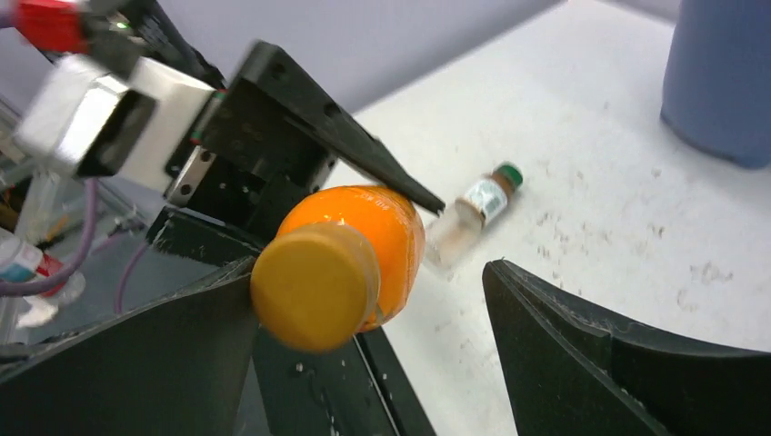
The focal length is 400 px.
Width-wise, the bottle seen at x=454, y=232 comes in at 2 inches.
At full length, the bottle seen at x=454, y=232 measures close to 7 inches.
